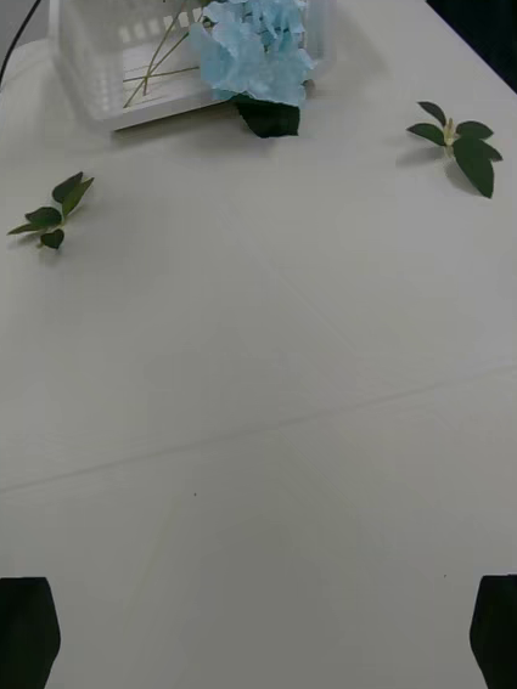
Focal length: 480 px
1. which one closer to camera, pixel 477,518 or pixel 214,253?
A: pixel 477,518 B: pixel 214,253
A
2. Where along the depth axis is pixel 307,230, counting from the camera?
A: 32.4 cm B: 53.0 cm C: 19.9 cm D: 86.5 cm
B
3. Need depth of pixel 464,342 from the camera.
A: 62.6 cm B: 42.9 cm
B
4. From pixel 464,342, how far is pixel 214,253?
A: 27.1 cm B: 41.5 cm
A
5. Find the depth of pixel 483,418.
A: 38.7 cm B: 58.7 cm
A
